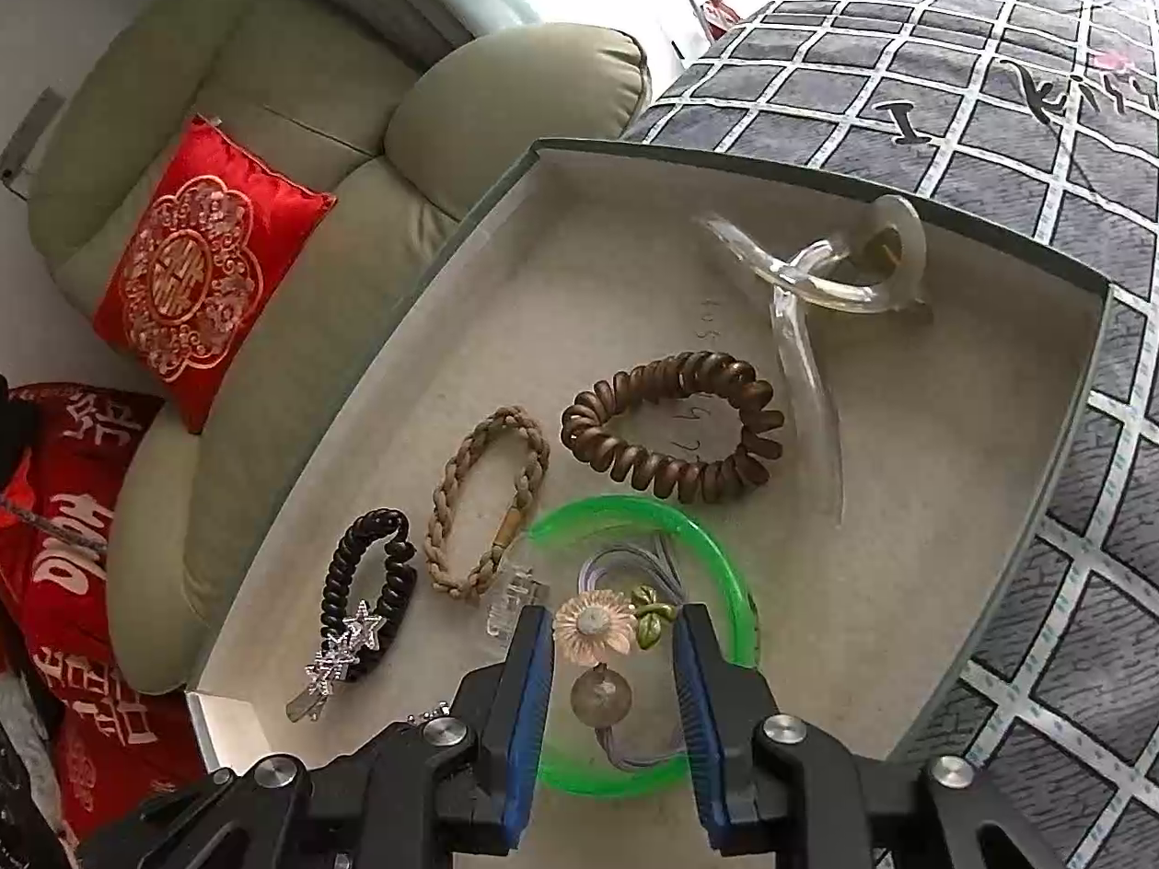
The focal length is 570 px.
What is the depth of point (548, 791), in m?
0.14
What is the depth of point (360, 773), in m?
0.07
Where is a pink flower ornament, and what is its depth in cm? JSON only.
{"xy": [591, 627], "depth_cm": 12.3}
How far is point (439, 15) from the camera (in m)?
0.60
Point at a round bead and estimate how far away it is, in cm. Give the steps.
Position in the image: (598, 695)
Edges: (573, 713), (628, 682)
Apparent size = √((628 - 573)² + (713 - 682)²) = 63 px
Physical size ≈ 1.6 cm
Depth = focal length × physical size / apparent size = 570 × 1.6 / 63 = 14.5 cm
